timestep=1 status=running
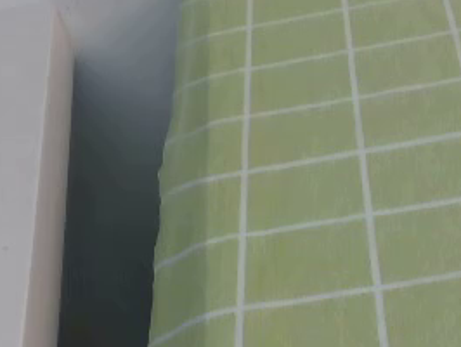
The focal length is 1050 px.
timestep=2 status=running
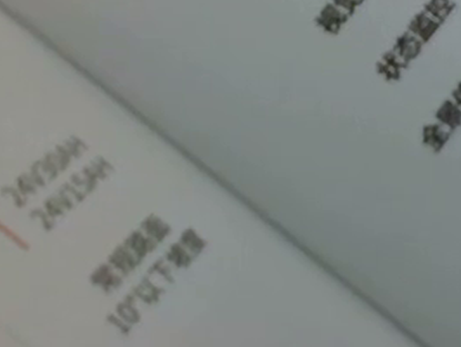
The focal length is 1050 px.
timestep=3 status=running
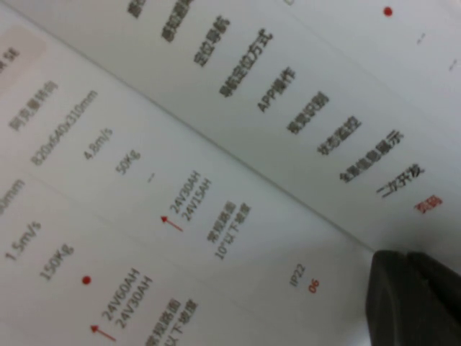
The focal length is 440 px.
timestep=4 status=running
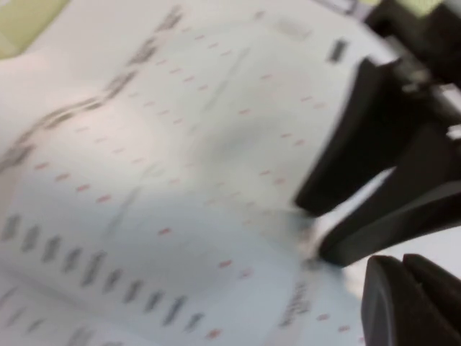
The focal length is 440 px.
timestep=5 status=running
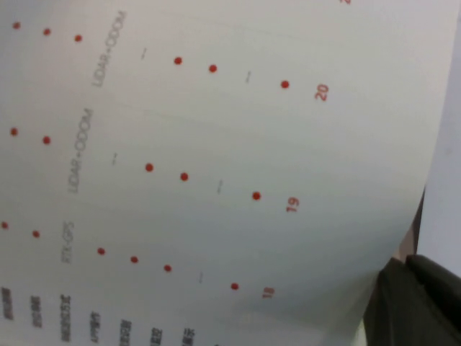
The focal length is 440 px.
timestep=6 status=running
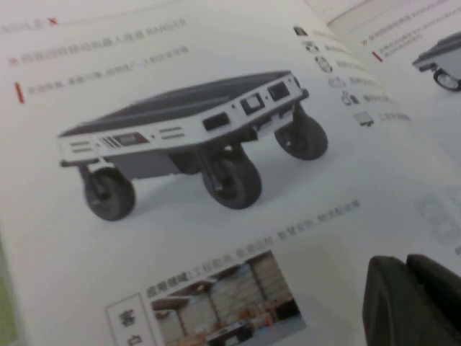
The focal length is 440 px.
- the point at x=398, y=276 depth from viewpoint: 0.092 m
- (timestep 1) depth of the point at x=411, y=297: 0.362 m
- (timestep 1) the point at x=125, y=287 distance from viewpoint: 0.754 m
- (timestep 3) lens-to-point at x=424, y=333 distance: 0.067 m
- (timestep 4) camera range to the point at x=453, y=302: 0.084 m
